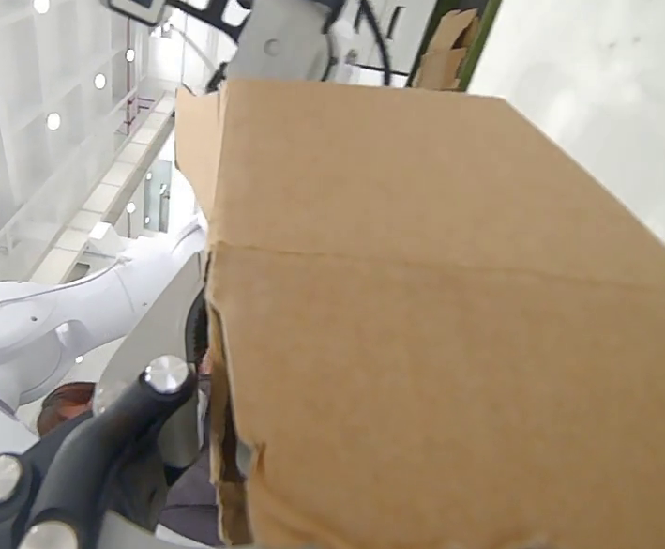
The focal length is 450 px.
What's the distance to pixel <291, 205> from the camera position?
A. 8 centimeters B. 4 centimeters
A. 8 centimeters
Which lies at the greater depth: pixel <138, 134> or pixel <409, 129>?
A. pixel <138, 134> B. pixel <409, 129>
A. pixel <138, 134>
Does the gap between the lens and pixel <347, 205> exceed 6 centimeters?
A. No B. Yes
B. Yes
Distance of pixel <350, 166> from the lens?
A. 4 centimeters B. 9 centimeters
B. 9 centimeters
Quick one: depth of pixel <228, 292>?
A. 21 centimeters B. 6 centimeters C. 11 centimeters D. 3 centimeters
B. 6 centimeters
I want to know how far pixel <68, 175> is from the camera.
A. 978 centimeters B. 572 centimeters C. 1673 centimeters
B. 572 centimeters
